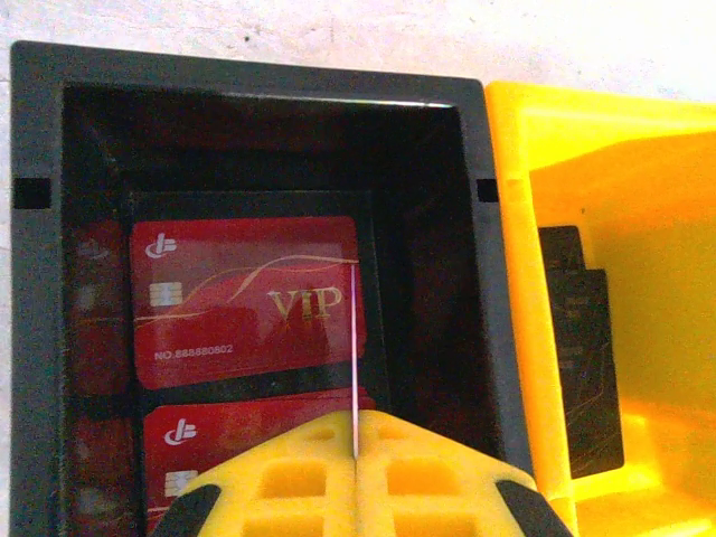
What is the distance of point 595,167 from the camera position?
0.188 m

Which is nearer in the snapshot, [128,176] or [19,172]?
[19,172]

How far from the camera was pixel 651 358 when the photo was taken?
7.95 inches

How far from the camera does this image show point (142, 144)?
129mm

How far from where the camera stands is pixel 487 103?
5.16 inches

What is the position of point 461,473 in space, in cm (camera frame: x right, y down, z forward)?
(1.7, 3.1, 6.6)

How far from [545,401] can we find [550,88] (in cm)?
9.5

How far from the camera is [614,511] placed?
18.4 centimetres

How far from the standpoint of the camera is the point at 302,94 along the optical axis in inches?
4.48

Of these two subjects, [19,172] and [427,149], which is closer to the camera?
[19,172]

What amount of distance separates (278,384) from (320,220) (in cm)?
6.8

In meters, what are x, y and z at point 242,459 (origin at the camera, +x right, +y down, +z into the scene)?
(-0.018, 0.030, 0.070)

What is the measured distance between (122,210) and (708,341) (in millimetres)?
234

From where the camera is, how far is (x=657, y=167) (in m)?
0.185

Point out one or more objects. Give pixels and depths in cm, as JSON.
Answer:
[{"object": "black bin", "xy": [34, 280], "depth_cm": 9.0}, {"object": "yellow bin", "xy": [509, 224], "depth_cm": 12.6}]

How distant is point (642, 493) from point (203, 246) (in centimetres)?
22.0

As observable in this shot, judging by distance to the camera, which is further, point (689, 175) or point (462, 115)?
point (689, 175)

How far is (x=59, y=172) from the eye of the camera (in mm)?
94
